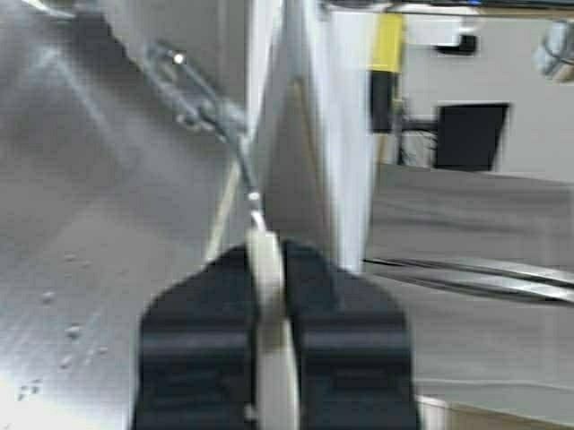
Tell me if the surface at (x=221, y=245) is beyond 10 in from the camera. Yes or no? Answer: yes
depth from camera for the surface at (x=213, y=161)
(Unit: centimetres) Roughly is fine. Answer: About 39 cm.
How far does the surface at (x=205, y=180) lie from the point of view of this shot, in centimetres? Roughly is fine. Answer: Close to 39 cm.
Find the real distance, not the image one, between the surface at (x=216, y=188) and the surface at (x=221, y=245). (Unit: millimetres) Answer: It comes to 41 mm.
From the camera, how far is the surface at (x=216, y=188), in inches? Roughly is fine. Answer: That's 15 in.
